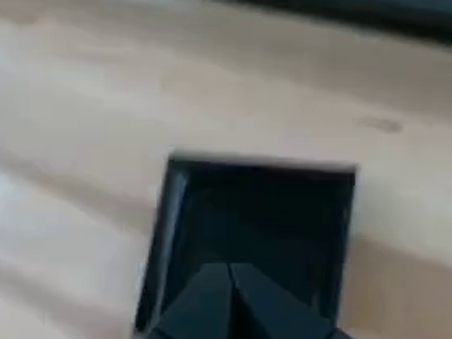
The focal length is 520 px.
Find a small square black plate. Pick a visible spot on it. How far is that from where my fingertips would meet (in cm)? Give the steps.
Where the fingertips would meet: at (234, 282), depth ≈ 10.9 cm
Small square black plate: at (259, 217), depth ≈ 17.2 cm
Forward = object depth - fingertip depth = 17.2 - 10.9 = 6.3 cm
Right of the fingertips ≈ 1.4 cm
Down from the fingertips ≈ -1.1 cm
Total distance = √(forward² + right² + down²) = √(6.3² + 1.4² + (-1.1)²) = 6.5 cm
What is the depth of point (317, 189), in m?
0.168
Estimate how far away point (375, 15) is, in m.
0.182
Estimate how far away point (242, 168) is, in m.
0.178
